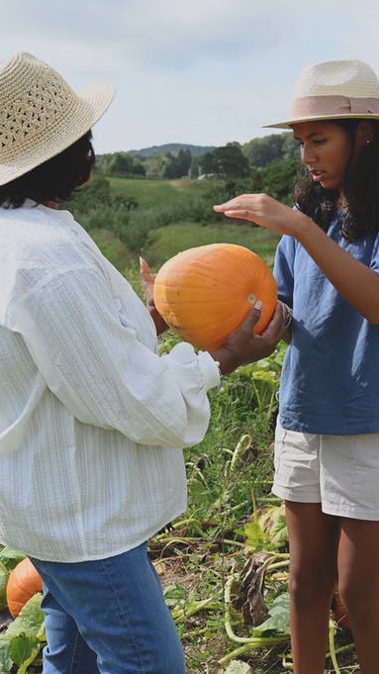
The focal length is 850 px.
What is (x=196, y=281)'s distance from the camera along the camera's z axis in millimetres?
2124

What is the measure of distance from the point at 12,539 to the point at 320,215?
1060 millimetres

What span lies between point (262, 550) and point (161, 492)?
1.25 m

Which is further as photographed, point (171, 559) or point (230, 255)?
point (171, 559)

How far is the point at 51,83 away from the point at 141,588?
101cm

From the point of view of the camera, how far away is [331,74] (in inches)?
79.4

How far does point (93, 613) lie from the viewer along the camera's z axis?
1.65m

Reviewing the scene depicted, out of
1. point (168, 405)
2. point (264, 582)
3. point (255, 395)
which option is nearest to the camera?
point (168, 405)

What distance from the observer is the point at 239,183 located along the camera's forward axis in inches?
810

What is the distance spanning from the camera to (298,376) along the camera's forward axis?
2.05m

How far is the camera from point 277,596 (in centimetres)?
275

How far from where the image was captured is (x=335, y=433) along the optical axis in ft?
6.42

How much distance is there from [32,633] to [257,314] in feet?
4.34

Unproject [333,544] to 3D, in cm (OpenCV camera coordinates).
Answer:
(36, 52, 210)

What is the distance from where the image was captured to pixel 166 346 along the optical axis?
4605mm

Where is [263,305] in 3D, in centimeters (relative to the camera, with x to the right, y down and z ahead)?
(19, -8, 213)

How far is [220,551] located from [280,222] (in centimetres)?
169

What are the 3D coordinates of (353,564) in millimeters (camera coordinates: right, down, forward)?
(380, 527, 1952)

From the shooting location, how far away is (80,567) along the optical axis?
64.5 inches

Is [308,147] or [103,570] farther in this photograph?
[308,147]

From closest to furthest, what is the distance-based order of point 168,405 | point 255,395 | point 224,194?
1. point 168,405
2. point 255,395
3. point 224,194

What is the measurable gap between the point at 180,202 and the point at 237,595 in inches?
650

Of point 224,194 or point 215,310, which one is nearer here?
point 215,310
